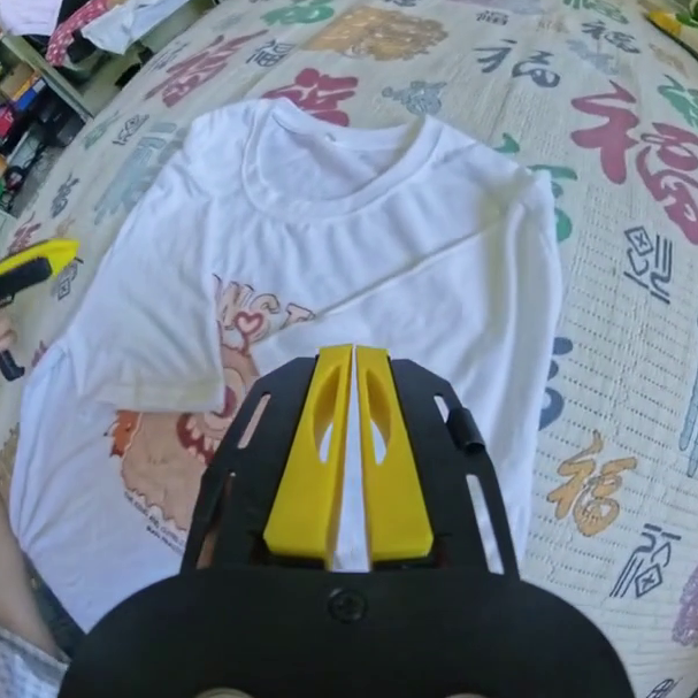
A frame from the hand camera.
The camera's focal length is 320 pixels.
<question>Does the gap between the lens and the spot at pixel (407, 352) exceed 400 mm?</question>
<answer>no</answer>
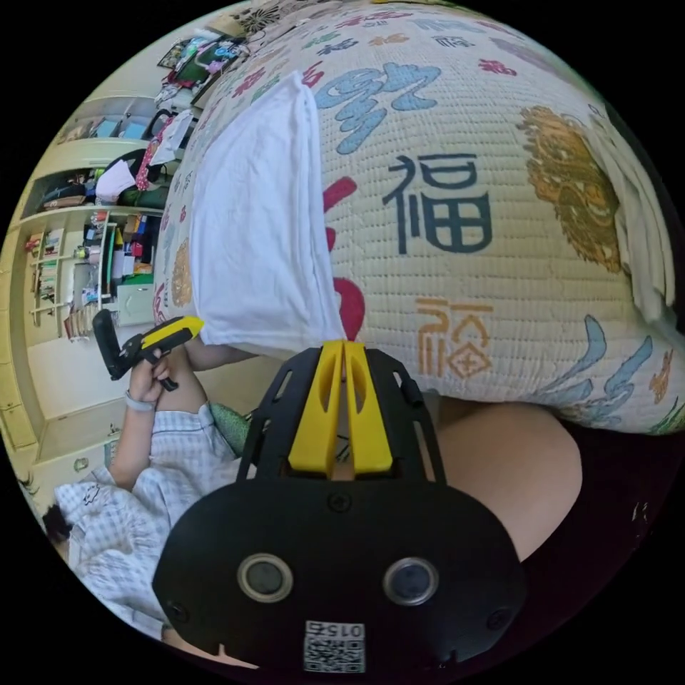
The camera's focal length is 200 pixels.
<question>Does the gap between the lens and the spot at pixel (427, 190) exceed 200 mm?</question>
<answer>no</answer>
